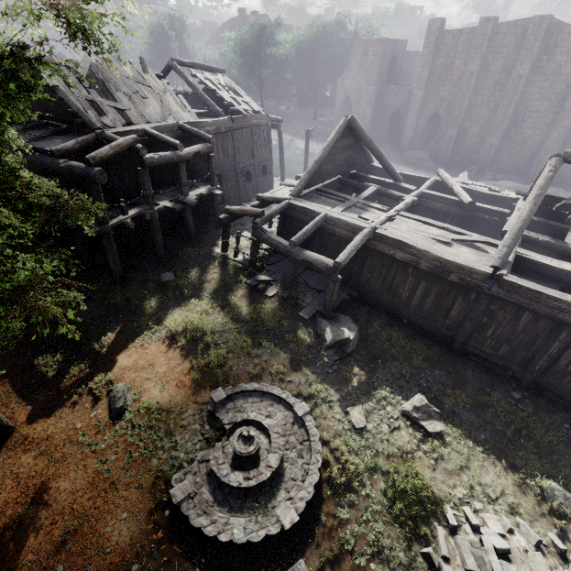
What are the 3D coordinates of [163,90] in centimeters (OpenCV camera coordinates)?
(-757, -1210, 1825)

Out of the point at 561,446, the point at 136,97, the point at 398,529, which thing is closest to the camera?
the point at 398,529

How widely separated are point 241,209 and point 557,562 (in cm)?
1509

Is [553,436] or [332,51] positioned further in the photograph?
[332,51]

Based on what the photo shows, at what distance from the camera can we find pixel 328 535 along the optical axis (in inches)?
282

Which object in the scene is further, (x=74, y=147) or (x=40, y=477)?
(x=74, y=147)

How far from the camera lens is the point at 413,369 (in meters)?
11.1

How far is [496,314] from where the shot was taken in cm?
1054

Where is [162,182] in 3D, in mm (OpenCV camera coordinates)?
(-7066, -5881, 16856)

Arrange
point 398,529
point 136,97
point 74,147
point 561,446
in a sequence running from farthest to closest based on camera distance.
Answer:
1. point 136,97
2. point 74,147
3. point 561,446
4. point 398,529

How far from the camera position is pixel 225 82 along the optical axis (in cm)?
2285

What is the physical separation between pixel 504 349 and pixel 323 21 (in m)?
47.4

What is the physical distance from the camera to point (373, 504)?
7.71 meters

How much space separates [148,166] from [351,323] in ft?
37.7

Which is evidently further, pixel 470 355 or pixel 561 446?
pixel 470 355

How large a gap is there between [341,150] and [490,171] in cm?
2474

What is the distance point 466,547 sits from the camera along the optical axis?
700 cm

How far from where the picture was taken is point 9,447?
323 inches

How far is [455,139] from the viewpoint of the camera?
33.6m

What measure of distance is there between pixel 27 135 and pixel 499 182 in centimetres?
3379

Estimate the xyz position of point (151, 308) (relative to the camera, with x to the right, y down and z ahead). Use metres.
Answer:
(-5.90, 1.02, 12.87)

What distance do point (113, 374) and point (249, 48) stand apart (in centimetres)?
5158

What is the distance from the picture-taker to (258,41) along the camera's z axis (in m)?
43.9
